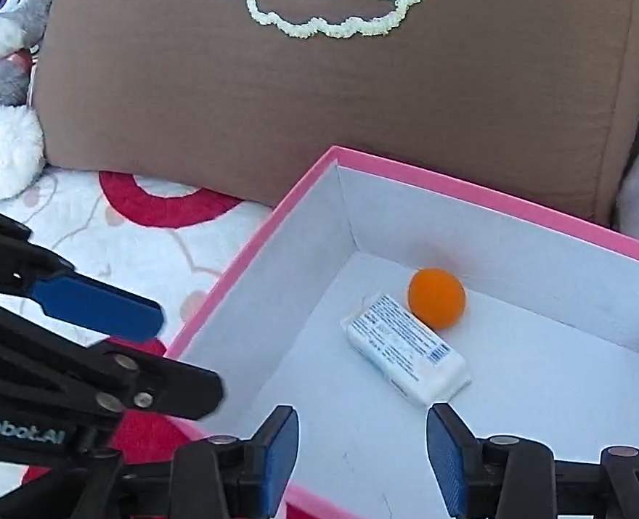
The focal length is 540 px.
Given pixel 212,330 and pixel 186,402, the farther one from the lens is pixel 212,330.
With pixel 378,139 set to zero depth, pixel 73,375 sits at -225 mm.
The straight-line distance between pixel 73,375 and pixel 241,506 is 58 mm.
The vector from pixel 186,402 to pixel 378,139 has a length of 233 mm.
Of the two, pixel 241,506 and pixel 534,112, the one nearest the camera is pixel 241,506.
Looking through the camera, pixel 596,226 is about 282 mm away.
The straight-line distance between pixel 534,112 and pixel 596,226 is 75 mm.
